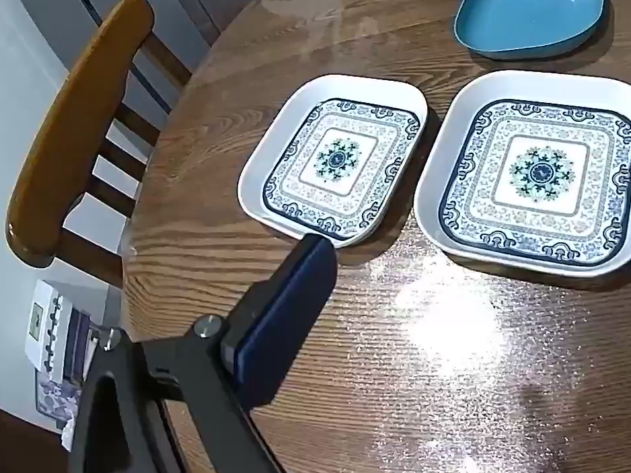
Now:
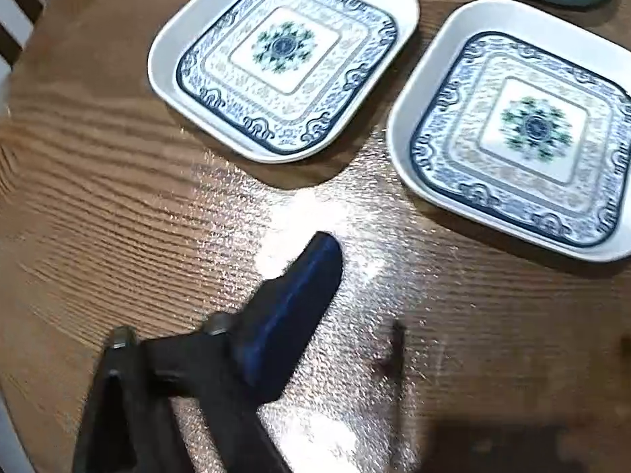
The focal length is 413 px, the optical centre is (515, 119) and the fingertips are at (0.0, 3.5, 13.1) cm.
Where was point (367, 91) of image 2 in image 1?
[399, 178]
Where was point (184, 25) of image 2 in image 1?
[260, 161]
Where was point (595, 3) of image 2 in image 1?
[585, 42]
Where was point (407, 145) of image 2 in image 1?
[436, 214]
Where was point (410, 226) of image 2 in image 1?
[450, 276]
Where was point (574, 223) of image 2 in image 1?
[582, 246]
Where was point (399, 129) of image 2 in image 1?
[425, 203]
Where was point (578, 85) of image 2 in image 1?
[576, 124]
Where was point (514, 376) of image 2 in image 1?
[554, 392]
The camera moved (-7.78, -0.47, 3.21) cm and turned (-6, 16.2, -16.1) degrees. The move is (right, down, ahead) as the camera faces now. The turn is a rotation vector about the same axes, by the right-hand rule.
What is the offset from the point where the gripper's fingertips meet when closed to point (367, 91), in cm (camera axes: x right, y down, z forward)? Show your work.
Same point in image 1: (399, 178)
Lens distortion: small
With the camera's turn undone = (399, 178) rotated by (6, -16.2, 16.1) degrees = (253, 83)
Parallax in x = 253 - 367 = -114 px
Pixels from centre = 253 - 515 = -262 px
Depth = (focal length · move right - pixels from centre · move ahead) / parallax = (413 · (-7.78) - (-262) · 3.21) / (-114) = (-3213.14 - (-841.02)) / (-114) = -2372.12 / (-114) = 20.8 cm
Right of the camera ≈ -7.8 cm
Down from the camera ≈ -1.5 cm
Offset = (right, down, depth) - fingertips = (-7.8, -1.5, 20.8) - (0.0, 3.5, 13.1) = (-7.8, -5.0, 7.7) cm
Between the fingers? no
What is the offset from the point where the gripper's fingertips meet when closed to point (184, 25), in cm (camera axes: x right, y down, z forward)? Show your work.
Same point in image 1: (260, 161)
Lens distortion: too large to triangulate
Depth by eye ≈ 19.7 cm
Right of the camera ≈ -21.3 cm
Down from the camera ≈ -6.0 cm
Offset = (right, down, depth) - fingertips = (-21.3, -6.0, 19.7) - (0.0, 3.5, 13.1) = (-21.3, -9.5, 6.6) cm
Between the fingers? no
